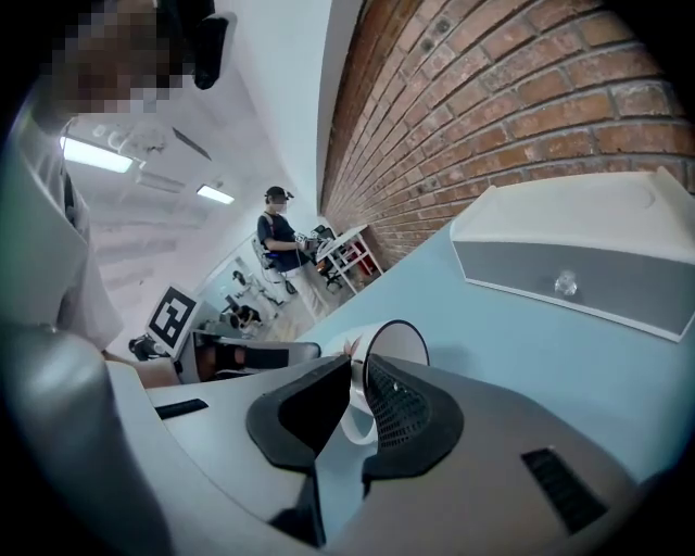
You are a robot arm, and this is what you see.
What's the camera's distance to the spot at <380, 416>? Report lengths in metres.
0.084 m
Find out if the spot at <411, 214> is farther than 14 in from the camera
Yes
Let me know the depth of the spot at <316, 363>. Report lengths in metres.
0.095 m
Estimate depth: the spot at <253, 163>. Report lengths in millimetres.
2766 mm
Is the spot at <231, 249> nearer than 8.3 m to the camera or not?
Yes
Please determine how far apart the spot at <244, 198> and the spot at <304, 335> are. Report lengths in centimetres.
467.8 cm
